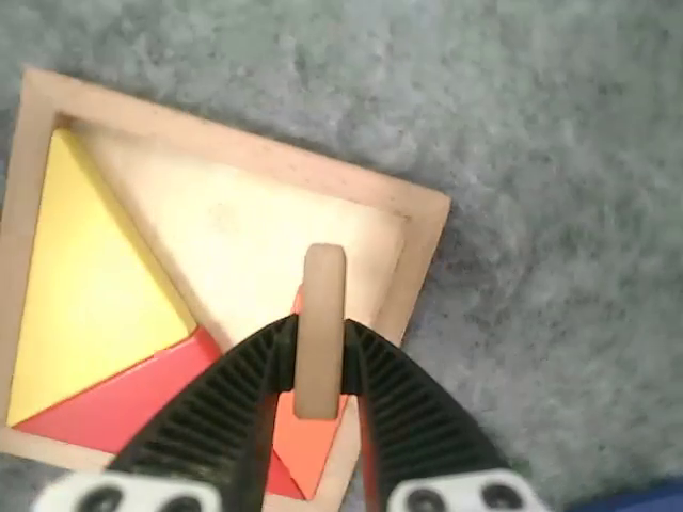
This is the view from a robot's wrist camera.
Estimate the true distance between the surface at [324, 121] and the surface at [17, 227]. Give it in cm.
Roughly 9.6 cm.
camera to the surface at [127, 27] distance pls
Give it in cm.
Roughly 13.6 cm.
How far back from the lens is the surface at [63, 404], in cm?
The surface at [63, 404] sits about 15.4 cm away.
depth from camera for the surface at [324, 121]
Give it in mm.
The surface at [324, 121] sits about 142 mm away.
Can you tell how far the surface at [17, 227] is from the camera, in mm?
I'd say 143 mm.
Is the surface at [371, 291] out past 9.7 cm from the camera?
Yep.
